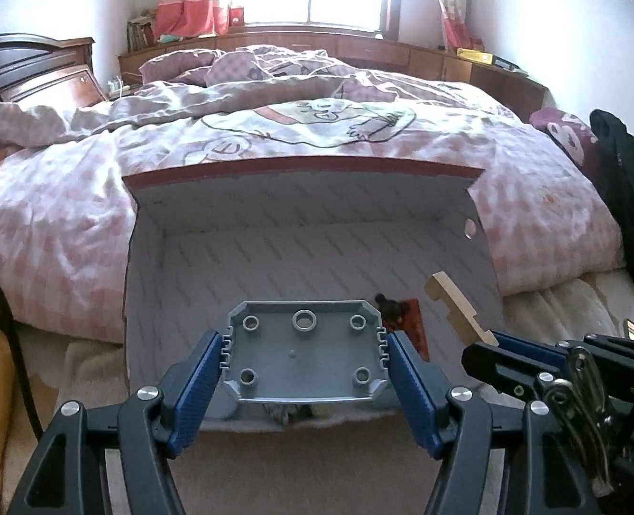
Estimate the camera's range to the open cardboard box @ x=298, y=245.
Options: 18.1 inches | 9.9 inches | 5.5 inches
9.9 inches
How much distance separates the camera from the point at x=492, y=273?
Options: 4.1 inches | 16.6 inches | 8.3 inches
8.3 inches
Camera distance of the point at x=78, y=101?
Options: 55.2 inches | 37.7 inches | 17.5 inches | 25.7 inches
37.7 inches
Report the depth value at the point at x=176, y=300.
Options: 12.7 inches | 18.6 inches | 8.7 inches | 5.9 inches
8.7 inches
Please report how much more distance separates the camera from the point at x=209, y=80 than from the point at x=227, y=84.
Options: 23.2 inches | 13.2 inches | 40.8 inches
13.2 inches
which one closer to camera, the point at x=381, y=363 or the point at x=128, y=261?
Options: the point at x=128, y=261 | the point at x=381, y=363
the point at x=381, y=363
From the open cardboard box @ x=298, y=245, how far is the point at x=176, y=300?
Options: 9.4 inches | 4.5 inches
4.5 inches
